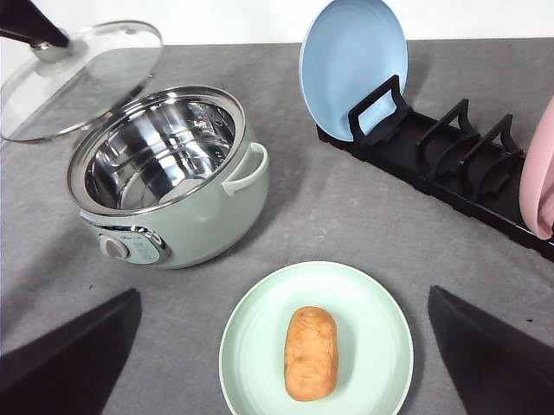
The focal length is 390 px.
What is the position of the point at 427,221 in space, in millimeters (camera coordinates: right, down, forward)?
(181, 20, 499)

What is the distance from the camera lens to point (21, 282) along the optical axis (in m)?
0.582

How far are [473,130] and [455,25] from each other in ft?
0.968

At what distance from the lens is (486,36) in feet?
2.359

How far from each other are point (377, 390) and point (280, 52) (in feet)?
2.298

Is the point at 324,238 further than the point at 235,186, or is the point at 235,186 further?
the point at 324,238

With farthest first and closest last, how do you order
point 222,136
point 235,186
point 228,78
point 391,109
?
point 228,78 → point 391,109 → point 222,136 → point 235,186

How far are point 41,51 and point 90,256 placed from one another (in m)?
0.288

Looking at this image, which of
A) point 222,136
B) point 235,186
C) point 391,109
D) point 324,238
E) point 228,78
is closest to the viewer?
point 235,186

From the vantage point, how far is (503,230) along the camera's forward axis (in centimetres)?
46.2

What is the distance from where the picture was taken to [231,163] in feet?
1.498

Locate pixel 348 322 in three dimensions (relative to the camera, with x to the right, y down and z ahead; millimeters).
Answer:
(70, 128, 432)

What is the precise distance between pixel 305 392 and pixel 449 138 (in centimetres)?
39.9

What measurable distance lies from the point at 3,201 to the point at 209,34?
1.847 ft

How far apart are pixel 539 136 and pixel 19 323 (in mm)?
651

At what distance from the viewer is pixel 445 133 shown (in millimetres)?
567

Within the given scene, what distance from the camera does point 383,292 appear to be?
42.6 cm

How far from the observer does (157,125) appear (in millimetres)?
571

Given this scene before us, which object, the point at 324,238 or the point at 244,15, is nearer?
the point at 324,238

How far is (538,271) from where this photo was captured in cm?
42.9

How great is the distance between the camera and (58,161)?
76.6cm

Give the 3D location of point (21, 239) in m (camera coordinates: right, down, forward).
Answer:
(-0.430, 0.055, 0.642)

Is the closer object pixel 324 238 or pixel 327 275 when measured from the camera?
pixel 327 275
